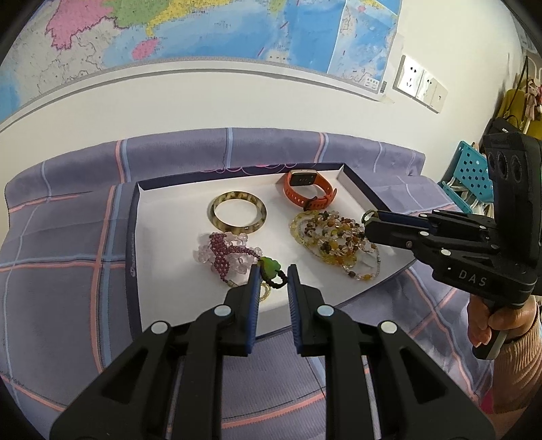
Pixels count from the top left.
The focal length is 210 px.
the tray near (170,287) depth estimate - 6.2 inches.
greater camera distance (the orange watch near (298,177), the purple plaid bedspread near (266,385)) - The orange watch.
the orange watch near (298,177) real width - 2.7 inches.
